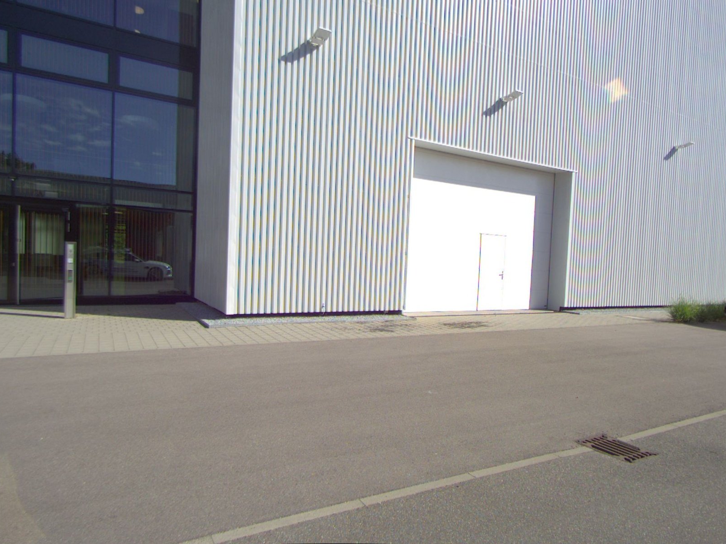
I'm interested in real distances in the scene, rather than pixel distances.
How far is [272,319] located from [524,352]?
15.9ft

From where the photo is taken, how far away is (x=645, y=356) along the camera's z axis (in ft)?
26.8

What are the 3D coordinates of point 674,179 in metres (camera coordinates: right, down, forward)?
(12.12, -3.46, 18.13)

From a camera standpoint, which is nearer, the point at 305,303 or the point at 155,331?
the point at 155,331

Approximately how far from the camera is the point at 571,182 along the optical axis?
14927 mm

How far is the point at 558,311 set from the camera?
13739 millimetres

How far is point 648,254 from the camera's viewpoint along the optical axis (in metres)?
17.5

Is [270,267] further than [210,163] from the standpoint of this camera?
No

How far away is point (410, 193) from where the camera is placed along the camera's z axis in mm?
12398

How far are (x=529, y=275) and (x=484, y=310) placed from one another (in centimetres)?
311

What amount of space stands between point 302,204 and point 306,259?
119 cm

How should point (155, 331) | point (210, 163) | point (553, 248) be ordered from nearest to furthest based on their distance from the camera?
point (155, 331)
point (210, 163)
point (553, 248)

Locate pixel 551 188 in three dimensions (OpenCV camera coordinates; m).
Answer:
(6.27, -2.69, 15.33)

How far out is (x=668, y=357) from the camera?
320 inches

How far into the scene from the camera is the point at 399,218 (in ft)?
37.6

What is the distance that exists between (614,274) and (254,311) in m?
13.2

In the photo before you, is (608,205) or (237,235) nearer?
(237,235)

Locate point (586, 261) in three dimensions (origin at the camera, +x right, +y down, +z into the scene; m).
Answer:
(7.53, -0.33, 15.53)

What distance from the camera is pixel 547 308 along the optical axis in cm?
1448

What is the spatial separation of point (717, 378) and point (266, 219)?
27.2 feet

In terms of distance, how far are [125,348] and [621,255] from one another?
16497 mm

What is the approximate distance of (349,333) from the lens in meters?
8.24

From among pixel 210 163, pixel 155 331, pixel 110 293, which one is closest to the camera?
pixel 155 331
